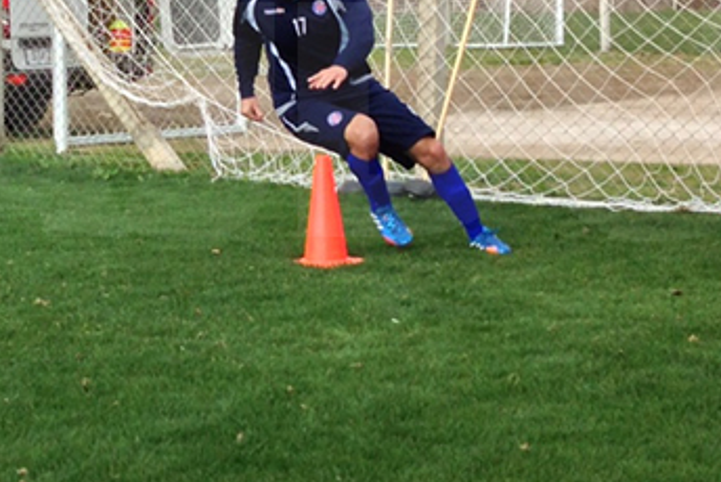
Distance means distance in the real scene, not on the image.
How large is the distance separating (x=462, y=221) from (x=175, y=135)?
4.73 m

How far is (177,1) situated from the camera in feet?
38.8

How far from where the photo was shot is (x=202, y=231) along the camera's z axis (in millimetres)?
7183

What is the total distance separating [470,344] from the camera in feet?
16.1

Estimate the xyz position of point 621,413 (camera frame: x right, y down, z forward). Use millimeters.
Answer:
(664, 438, 4116)

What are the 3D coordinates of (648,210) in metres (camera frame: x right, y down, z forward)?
(1.37, -0.15, 7.58)

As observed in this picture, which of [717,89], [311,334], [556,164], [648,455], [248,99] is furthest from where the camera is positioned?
[717,89]

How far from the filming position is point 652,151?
9976mm

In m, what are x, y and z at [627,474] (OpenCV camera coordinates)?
(0.60, 0.52, 3.63)

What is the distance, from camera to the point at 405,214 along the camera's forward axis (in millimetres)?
7754

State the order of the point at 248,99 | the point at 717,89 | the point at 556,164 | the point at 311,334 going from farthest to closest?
1. the point at 717,89
2. the point at 556,164
3. the point at 248,99
4. the point at 311,334

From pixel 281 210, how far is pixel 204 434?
3868mm

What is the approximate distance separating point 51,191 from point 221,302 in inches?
129

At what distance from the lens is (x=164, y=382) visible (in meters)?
4.50

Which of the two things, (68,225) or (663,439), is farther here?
(68,225)

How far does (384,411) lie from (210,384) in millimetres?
560

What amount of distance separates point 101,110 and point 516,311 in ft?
28.5

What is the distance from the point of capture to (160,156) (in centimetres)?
952

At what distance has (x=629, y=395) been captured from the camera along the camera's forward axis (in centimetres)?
430

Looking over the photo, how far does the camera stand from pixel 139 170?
9.46 meters

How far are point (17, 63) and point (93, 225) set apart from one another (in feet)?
13.4

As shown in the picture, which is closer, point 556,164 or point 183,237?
point 183,237

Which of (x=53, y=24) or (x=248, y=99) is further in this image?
(x=53, y=24)
